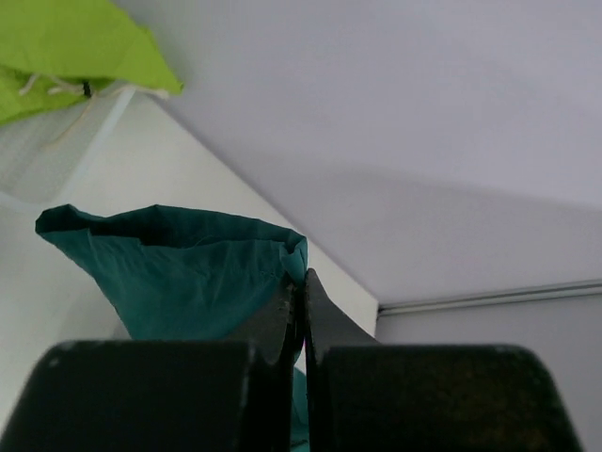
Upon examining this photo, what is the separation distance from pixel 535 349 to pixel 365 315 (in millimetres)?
423

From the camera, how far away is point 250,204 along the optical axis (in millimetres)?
788

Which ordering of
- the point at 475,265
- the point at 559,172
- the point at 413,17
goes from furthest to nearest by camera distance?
the point at 475,265, the point at 559,172, the point at 413,17

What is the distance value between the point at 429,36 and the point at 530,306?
76.4 centimetres

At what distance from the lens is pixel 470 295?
1003 mm

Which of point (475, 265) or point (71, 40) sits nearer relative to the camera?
point (71, 40)

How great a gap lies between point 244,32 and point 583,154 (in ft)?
1.819

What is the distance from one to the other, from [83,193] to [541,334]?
3.333 ft

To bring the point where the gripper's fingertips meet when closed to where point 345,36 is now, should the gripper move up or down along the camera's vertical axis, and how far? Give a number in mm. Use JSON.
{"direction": "up", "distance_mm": 280}

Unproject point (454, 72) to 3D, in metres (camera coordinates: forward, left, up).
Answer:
(0.495, -0.214, 0.218)

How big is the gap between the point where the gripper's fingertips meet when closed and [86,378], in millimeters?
119

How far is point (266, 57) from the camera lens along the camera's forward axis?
0.540 metres

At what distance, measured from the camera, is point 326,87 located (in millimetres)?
558

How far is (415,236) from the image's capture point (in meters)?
0.835

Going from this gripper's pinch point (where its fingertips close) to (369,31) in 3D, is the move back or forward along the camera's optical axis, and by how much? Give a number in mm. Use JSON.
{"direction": "forward", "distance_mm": 325}

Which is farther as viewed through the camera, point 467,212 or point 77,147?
point 467,212

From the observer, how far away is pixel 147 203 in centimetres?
61.0

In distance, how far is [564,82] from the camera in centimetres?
47.3

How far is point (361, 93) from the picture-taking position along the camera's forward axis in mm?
554

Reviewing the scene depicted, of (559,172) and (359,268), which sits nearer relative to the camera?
(559,172)

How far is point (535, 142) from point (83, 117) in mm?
686

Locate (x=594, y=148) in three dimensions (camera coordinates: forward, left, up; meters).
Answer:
(0.546, -0.452, 0.126)

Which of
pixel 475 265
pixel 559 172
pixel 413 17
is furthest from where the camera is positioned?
pixel 475 265

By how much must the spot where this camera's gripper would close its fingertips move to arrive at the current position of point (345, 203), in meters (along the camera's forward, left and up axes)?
(0.636, -0.100, 0.074)

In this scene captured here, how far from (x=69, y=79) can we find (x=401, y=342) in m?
1.024

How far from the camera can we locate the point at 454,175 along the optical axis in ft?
2.143

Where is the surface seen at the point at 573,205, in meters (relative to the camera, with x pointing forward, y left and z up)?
(0.655, -0.503, 0.045)
